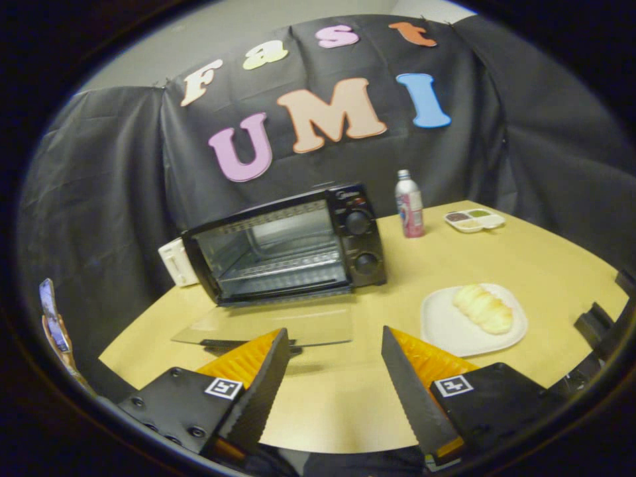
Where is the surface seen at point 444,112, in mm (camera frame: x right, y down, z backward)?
(482, -594, -613)

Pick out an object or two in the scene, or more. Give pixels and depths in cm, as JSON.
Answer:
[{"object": "white plate", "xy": [441, 328], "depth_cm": 23.1}, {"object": "table", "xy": [507, 264], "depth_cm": 30.5}]

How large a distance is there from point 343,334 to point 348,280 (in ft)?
0.381

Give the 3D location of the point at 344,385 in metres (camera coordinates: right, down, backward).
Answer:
(0.026, 0.199, -0.197)

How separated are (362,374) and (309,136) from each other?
847 mm

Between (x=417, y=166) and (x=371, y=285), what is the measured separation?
2.031 ft

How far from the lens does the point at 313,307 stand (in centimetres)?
37.2

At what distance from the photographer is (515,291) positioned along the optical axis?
0.769 feet

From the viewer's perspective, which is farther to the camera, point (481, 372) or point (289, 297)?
point (289, 297)

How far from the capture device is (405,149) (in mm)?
719

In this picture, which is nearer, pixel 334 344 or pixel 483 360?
pixel 483 360

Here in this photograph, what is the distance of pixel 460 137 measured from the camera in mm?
641

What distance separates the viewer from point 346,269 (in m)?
0.365

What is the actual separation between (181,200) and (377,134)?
1006mm

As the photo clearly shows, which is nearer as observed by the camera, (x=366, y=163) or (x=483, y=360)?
(x=483, y=360)

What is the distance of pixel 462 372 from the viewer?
0.066 metres

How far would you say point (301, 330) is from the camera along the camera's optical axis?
316mm

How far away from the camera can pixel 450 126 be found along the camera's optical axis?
24.94 inches
